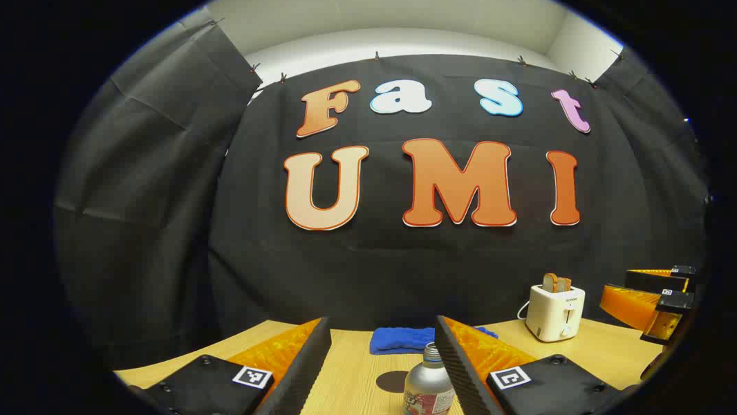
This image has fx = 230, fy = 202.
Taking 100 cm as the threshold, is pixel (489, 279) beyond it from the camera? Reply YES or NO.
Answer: NO
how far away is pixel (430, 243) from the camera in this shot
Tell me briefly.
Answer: Pixel (430, 243) has a depth from the camera of 23.9 in.
